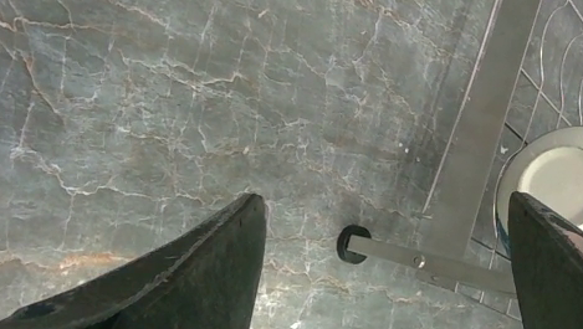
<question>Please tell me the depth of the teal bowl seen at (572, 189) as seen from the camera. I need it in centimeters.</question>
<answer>approx. 29.8 centimeters</answer>
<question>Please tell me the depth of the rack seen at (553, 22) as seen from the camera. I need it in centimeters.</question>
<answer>approx. 45.5 centimeters</answer>
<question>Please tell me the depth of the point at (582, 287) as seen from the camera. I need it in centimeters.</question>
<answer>approx. 8.4 centimeters</answer>
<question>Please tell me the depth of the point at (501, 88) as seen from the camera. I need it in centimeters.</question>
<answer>approx. 30.0 centimeters</answer>
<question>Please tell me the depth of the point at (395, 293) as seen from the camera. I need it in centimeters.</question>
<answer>approx. 36.2 centimeters</answer>
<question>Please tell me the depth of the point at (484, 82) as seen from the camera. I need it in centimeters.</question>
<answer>approx. 31.2 centimeters</answer>
